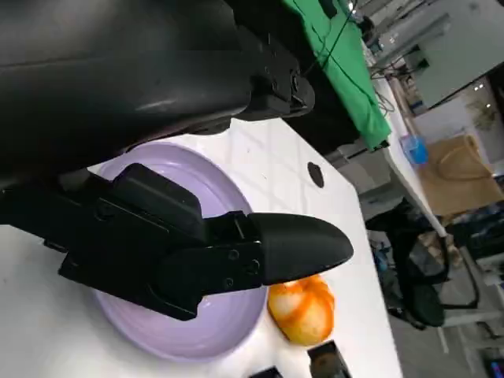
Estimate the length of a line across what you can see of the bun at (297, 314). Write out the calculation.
Physical size ≈ 7.4 cm
Edges: (274, 321), (335, 305)
Size in pixels = sqrt((335 - 274)^2 + (321 - 305)^2) = 63 px
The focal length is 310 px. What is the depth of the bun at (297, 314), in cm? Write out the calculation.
Depth = focal length * physical size / size in pixels = 310 * 7.4 / 63 = 36.4 cm
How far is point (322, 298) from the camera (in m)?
0.355
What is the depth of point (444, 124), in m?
5.749
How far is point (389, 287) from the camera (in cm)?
163.6
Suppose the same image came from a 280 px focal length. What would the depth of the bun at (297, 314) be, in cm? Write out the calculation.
Depth = focal length * physical size / size in pixels = 280 * 7.4 / 63 = 32.9 cm
